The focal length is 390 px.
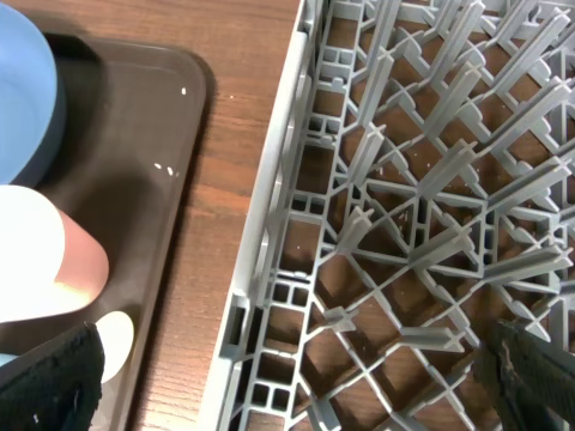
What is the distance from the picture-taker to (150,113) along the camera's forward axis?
0.328 meters

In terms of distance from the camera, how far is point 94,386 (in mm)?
91

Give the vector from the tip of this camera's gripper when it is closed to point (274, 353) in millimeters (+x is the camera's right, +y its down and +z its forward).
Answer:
(-8, 58, 165)

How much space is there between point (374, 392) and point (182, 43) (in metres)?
0.328

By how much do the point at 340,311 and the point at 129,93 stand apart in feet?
0.827

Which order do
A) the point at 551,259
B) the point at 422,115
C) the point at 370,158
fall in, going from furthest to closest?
the point at 422,115
the point at 370,158
the point at 551,259

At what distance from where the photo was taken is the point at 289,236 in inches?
11.62

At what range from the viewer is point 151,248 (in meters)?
0.295

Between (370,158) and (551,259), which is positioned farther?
(370,158)

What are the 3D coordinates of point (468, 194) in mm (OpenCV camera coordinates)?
(138, -16, 295)

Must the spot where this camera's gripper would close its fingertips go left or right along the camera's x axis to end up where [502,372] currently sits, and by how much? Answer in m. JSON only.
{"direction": "right", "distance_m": 0.048}

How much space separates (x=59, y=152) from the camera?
318mm

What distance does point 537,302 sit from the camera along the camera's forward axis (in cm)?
27.2

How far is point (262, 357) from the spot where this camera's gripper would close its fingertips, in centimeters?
17.9

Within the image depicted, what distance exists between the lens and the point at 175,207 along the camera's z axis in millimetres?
299

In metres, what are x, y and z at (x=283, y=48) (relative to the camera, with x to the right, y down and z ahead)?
(-0.004, -0.150, 0.348)

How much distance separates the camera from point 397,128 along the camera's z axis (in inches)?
12.42

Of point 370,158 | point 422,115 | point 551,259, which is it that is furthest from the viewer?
point 422,115

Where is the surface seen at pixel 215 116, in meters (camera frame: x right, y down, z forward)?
(-0.061, -0.084, 0.328)

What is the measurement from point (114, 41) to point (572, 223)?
0.394 m

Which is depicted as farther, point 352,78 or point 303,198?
point 352,78

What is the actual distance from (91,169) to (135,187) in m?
0.041

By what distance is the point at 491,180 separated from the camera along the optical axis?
0.306m

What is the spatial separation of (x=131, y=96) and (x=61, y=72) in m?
0.070

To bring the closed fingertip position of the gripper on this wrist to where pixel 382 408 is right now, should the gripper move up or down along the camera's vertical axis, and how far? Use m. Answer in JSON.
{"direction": "down", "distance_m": 0.097}

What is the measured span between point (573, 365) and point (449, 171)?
18.5 centimetres

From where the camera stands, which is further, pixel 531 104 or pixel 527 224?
pixel 527 224
